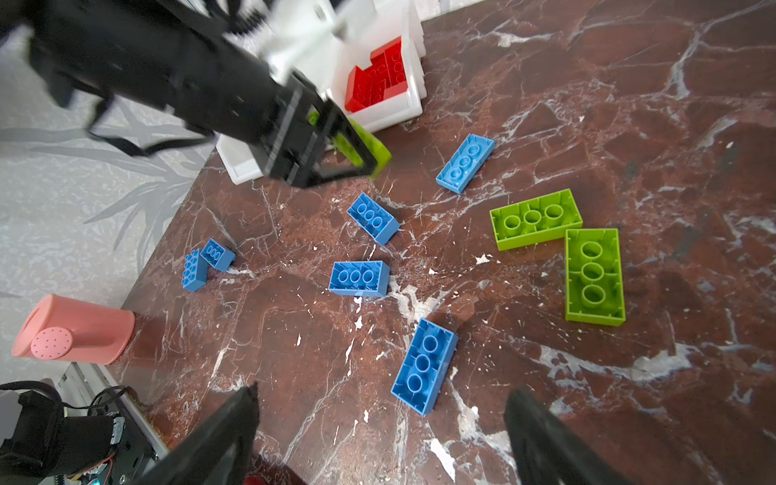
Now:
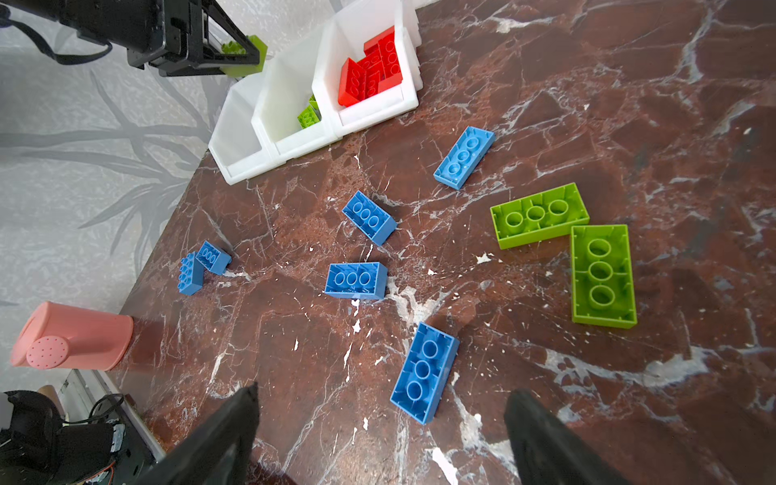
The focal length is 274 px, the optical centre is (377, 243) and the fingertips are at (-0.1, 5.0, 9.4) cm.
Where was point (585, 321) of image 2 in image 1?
[577, 319]
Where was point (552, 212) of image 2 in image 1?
[548, 216]
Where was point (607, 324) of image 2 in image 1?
[598, 321]
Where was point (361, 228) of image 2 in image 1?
[365, 228]
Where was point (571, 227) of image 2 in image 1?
[565, 230]
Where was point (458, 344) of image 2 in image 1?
[457, 340]
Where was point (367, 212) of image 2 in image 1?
[371, 213]
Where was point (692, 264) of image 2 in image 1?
[677, 267]
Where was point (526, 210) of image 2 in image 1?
[524, 213]
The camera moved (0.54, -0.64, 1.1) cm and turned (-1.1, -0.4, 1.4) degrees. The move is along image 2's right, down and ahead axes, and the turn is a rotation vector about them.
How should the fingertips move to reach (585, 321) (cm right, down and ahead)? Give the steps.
In image 1: (577, 319)
Lens distortion: small, but non-square pixels can throw off triangulation
Depth ≈ 18.7 cm
Right of the camera ≈ 14.2 cm
Down from the camera ≈ 5.0 cm
Offset = (right, down, depth) − fingertips = (14.2, 5.0, 18.7) − (-0.1, 5.0, 9.4) = (14.3, 0.0, 9.3) cm
Would the fingertips close on that exact spot? no
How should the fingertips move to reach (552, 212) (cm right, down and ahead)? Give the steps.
In image 1: (548, 216)
Lens distortion: small
Corrected for the turn = (548, 216) rotated by (1.1, 0.4, -1.4) degrees = (550, 206)
Parallax in y = 206 − 212 = -6 px, too small to triangulate
Depth ≈ 22.4 cm
Right of the camera = (x − centre x) × depth ÷ focal length = (552 − 377) × 22.4 ÷ 274 = 14.3 cm
Down from the camera = (y − centre y) × depth ÷ focal length = (212 − 243) × 22.4 ÷ 274 = -2.5 cm
Offset = (right, down, depth) − fingertips = (14.3, -2.5, 22.4) − (-0.1, 5.0, 9.4) = (14.4, -7.5, 13.0) cm
Would the fingertips close on that exact spot? no
